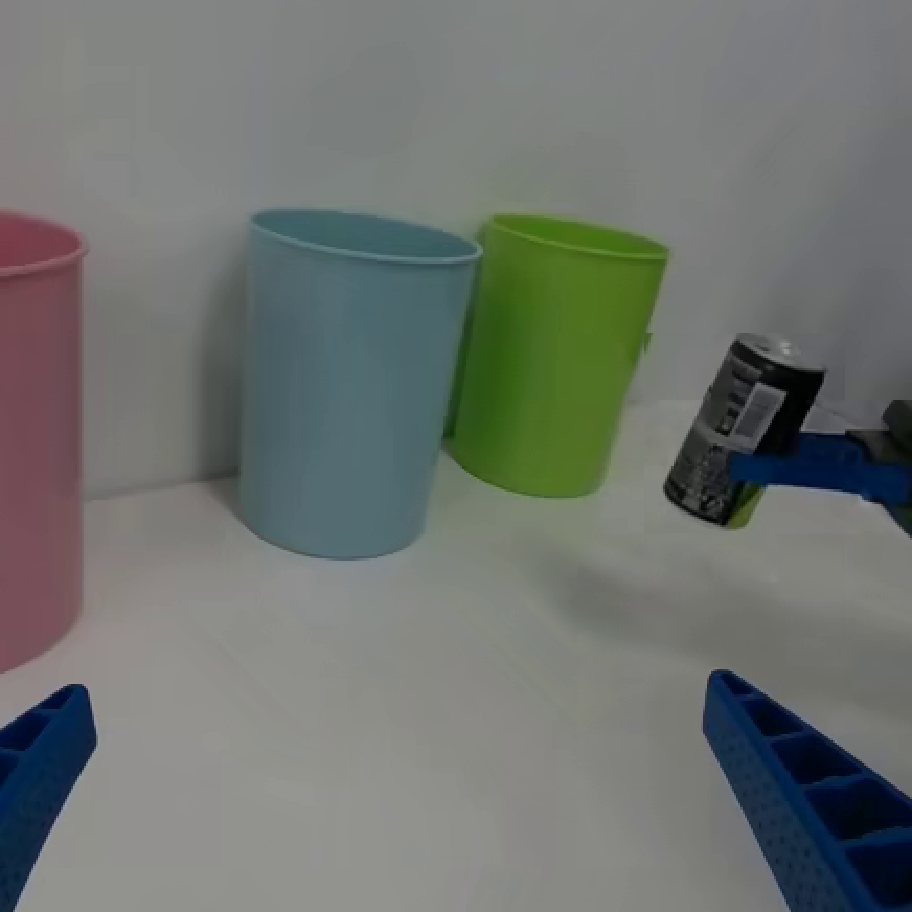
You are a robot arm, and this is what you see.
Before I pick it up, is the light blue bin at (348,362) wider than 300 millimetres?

no

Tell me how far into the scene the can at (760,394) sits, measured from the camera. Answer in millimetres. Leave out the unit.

442

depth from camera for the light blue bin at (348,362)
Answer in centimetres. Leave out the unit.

49.7

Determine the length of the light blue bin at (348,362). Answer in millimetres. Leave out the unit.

253

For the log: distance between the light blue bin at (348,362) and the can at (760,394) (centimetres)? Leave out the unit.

23.4

